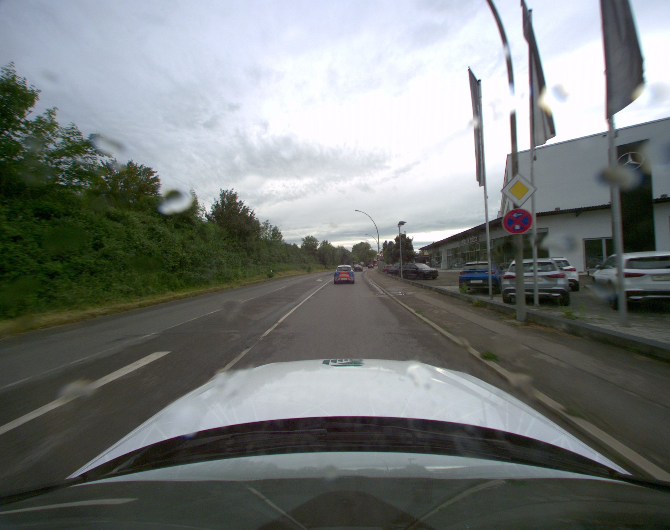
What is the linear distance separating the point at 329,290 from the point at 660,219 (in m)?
24.7

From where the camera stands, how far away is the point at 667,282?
6.29m

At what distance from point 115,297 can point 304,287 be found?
31.4 ft

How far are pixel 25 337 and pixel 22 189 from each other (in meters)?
10.5

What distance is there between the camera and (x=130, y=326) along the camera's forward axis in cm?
686

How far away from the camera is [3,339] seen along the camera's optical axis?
6198 mm

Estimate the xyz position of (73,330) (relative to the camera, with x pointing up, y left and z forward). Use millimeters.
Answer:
(-1764, 7085, 6665)

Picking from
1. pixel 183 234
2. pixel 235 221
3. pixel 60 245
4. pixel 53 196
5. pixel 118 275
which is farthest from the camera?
pixel 235 221

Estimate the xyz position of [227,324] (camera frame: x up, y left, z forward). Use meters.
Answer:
(-1.59, 2.98, 6.64)

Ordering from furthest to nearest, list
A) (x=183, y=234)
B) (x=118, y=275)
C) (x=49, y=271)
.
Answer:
(x=183, y=234), (x=118, y=275), (x=49, y=271)

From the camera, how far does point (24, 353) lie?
4790 millimetres

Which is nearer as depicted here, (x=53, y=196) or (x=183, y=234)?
(x=53, y=196)

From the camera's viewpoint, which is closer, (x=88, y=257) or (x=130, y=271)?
(x=88, y=257)

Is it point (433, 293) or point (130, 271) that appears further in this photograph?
point (130, 271)

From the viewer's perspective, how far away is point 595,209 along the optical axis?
20.1 metres

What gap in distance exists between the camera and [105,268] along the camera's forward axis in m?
11.7

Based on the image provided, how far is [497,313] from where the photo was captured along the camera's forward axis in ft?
22.3

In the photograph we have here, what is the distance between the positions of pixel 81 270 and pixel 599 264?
20.7 meters

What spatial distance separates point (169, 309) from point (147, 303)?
1.93 m

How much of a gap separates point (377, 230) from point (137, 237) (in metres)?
30.3

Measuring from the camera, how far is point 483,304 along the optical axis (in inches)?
311

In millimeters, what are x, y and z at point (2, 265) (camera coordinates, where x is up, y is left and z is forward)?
(-63, 11318, 8423)

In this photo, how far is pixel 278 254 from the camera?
3962 centimetres
